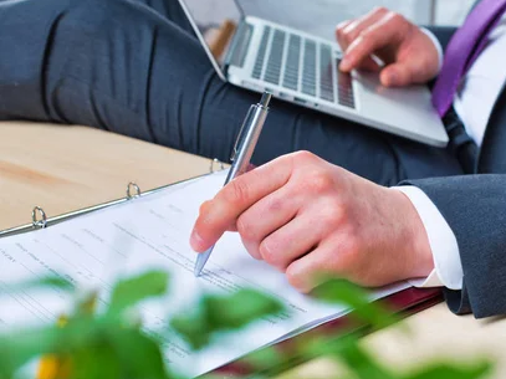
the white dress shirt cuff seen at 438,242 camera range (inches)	36.4
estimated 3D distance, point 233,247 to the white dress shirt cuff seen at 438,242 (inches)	5.8
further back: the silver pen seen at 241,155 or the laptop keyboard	laptop keyboard
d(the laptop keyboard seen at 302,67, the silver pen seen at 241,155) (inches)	17.4
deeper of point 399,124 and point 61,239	point 399,124
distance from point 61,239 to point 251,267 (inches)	5.2
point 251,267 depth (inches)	35.9
